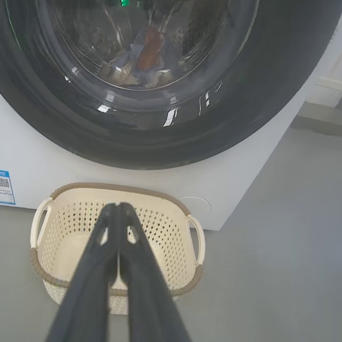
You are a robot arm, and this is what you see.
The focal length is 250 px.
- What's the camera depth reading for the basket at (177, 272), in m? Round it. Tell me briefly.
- 0.49 m, roughly.
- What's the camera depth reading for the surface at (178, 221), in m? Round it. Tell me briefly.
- 0.53 m, roughly.
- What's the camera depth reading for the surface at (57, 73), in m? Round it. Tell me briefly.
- 0.35 m, roughly.
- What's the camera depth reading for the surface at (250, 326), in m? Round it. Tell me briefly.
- 0.52 m, roughly.
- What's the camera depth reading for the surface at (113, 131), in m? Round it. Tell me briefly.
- 0.40 m, roughly.
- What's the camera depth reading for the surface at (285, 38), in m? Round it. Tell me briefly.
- 0.34 m, roughly.
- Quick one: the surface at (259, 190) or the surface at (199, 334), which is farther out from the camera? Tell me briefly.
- My answer is the surface at (259, 190).
